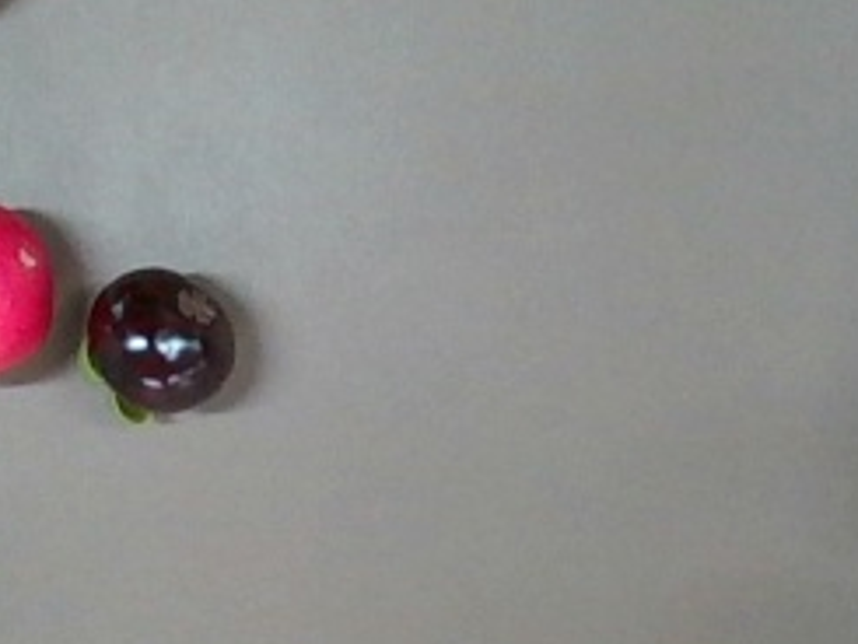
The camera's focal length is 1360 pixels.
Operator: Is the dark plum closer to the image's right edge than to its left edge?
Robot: no
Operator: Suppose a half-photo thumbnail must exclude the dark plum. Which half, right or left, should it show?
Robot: right
